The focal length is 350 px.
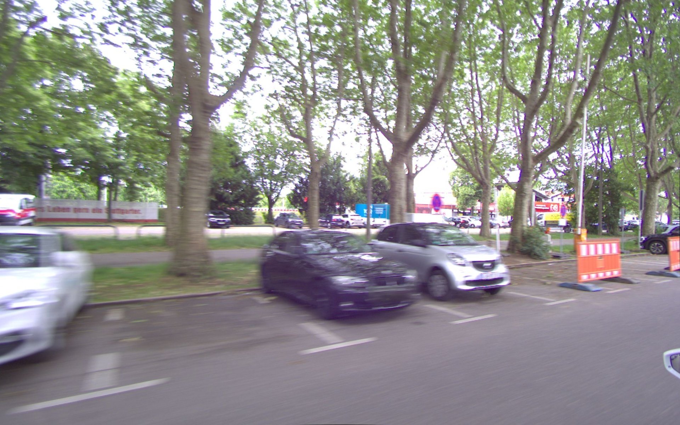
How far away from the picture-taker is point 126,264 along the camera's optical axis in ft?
32.5

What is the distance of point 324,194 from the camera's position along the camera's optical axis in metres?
41.2

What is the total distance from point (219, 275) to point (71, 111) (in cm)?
1501

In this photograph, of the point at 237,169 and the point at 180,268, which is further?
the point at 237,169

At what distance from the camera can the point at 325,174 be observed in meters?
40.1

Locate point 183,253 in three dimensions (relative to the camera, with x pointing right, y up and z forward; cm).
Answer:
(-401, -93, 878)

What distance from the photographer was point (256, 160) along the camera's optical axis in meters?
38.0

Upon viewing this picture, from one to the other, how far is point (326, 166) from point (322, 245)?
3150 centimetres

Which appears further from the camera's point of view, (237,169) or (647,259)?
(237,169)

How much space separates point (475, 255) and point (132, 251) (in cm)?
1240

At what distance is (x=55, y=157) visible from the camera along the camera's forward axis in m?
28.9

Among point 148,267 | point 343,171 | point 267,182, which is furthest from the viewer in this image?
point 343,171

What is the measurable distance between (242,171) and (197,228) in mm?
26927

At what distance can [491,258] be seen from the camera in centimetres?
707

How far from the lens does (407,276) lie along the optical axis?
5.84 m

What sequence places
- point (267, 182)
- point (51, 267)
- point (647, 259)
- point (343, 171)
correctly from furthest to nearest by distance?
point (343, 171) > point (267, 182) > point (647, 259) > point (51, 267)

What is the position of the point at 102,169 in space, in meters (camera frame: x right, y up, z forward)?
(-20.24, 3.72, 29.36)

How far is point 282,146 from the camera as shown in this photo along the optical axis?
123 feet

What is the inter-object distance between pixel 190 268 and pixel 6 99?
14.9 m

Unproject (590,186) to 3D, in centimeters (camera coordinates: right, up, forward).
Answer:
(2564, 285, 3602)

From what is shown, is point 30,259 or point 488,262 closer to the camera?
point 30,259

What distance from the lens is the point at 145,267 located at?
932 cm

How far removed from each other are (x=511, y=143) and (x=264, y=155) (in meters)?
26.2
